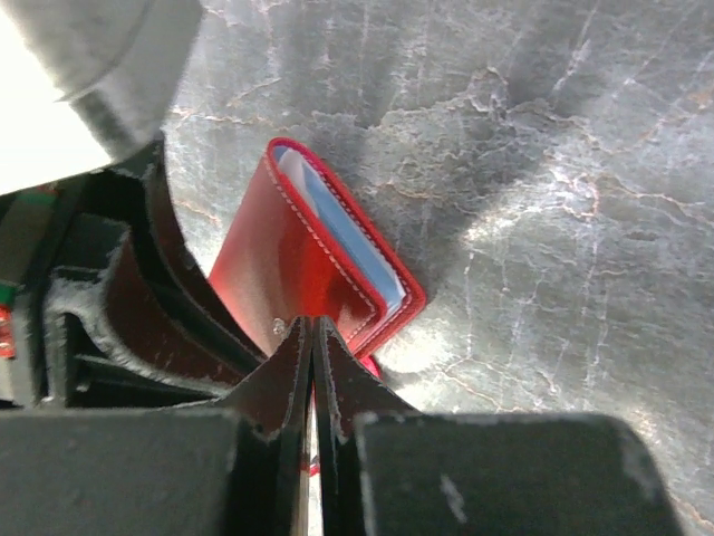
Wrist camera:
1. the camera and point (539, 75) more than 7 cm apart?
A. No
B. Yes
B
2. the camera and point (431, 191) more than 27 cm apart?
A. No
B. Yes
A
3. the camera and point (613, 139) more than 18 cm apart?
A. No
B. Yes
A
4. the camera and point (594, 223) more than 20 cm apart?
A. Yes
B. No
B
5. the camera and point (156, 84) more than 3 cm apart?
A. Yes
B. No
A
